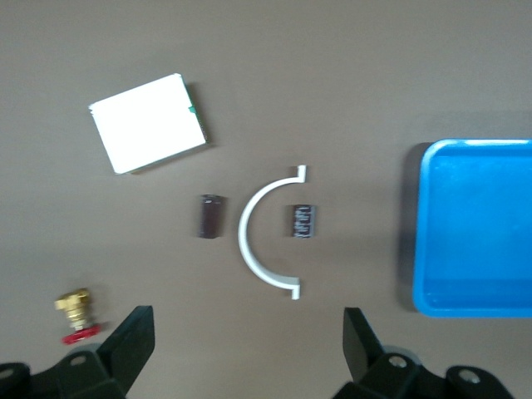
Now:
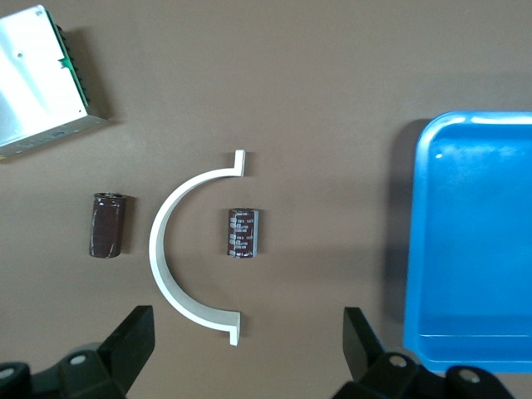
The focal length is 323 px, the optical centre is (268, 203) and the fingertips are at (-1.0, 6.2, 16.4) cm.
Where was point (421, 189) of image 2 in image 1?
[425, 190]
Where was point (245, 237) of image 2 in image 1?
[307, 224]
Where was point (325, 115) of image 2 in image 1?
[358, 140]
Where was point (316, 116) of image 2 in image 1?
[351, 141]
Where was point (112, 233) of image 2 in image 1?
[215, 223]
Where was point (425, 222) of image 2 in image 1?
[427, 213]
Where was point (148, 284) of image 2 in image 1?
[235, 257]
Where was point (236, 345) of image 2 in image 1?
[297, 299]
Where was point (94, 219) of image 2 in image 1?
[202, 213]
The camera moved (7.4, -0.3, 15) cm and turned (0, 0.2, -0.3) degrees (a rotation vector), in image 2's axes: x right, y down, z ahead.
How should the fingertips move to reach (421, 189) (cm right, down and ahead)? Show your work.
In image 1: (425, 190)
Lens distortion: small
Without the rotation = (425, 190) rotated by (0, -0.2, 0.3) degrees = (424, 191)
Disparity in x = 424 − 421 = 3 px, too small to triangulate
Estimated depth ≈ 30.4 cm
Right of the camera = (x − centre x) × depth ÷ focal length = (421 − 268) × 30.4 ÷ 323 = 14.4 cm
Down from the camera = (y − centre y) × depth ÷ focal length = (189 − 203) × 30.4 ÷ 323 = -1.3 cm
From the fingertips = (right, down, depth) − fingertips = (14.4, -1.3, 30.4) − (-1.0, 6.2, 16.4) = (15.4, -7.5, 14.0) cm
Between the fingers? no
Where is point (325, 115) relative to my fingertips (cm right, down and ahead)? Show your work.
In image 1: (358, 140)
Lens distortion: small
Without the rotation = (358, 140) rotated by (0, -0.2, 0.3) degrees = (357, 141)
Disparity in x = 357 − 325 = 32 px
Pixels from centre = 357 − 268 = 89 px
Depth = (focal length × move right − pixels from centre × move ahead) ÷ disparity = (323 × 7.4 − 89 × 15) ÷ 32 = (2390.2 − 1335) ÷ 32 = 1055.2 ÷ 32 = 33.0 cm
Right of the camera = (x − centre x) × depth ÷ focal length = (325 − 268) × 33.0 ÷ 323 = 5.8 cm
Down from the camera = (y − centre y) × depth ÷ focal length = (115 − 203) × 33.0 ÷ 323 = -9.0 cm
From the fingertips = (right, down, depth) − fingertips = (5.8, -9.0, 33.0) − (-1.0, 6.2, 16.4) = (6.8, -15.2, 16.6) cm
Between the fingers? no
